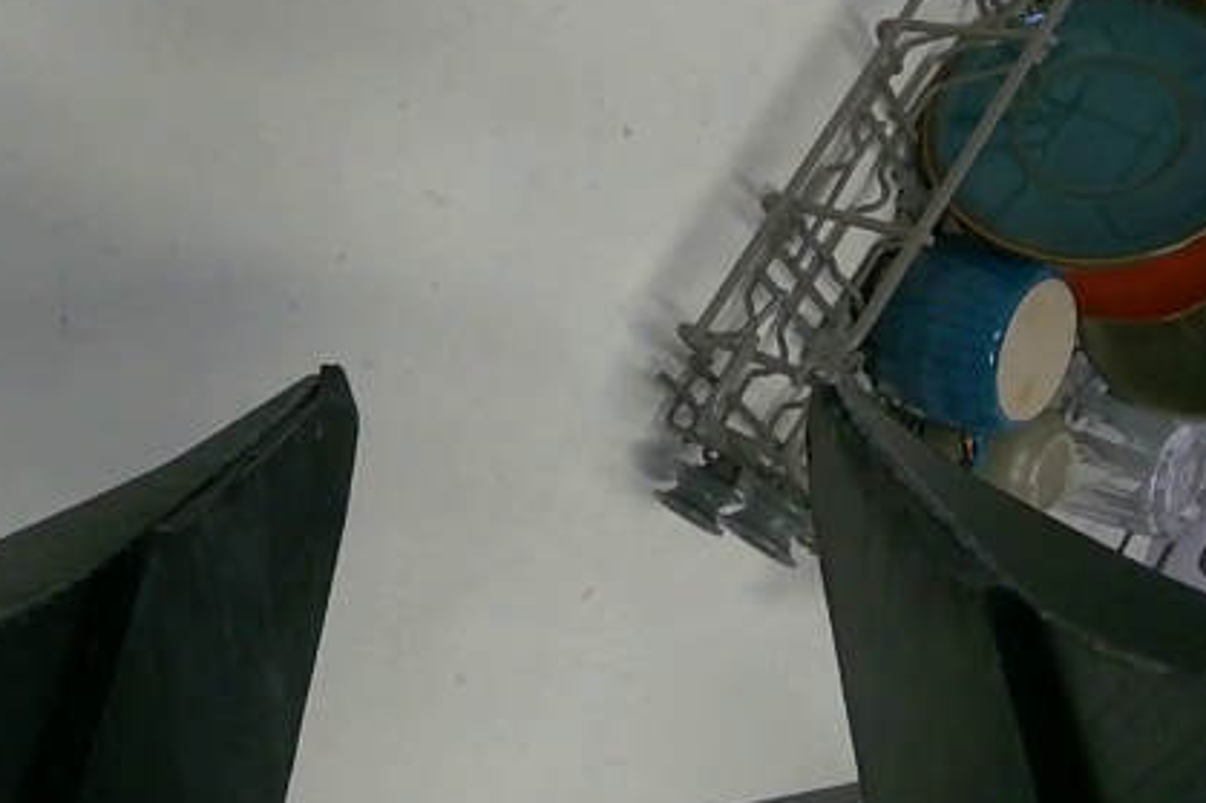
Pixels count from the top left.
Prompt: Is the blue cup more or less of a hazard to an arm working on the left side of the view than to one on the right?
(1) more
(2) less
Response: (2)

Prompt: Suppose you stand behind the camera facing the same way. Which shoulder, left or right, is the blue cup closer to?
(1) left
(2) right
Response: (2)

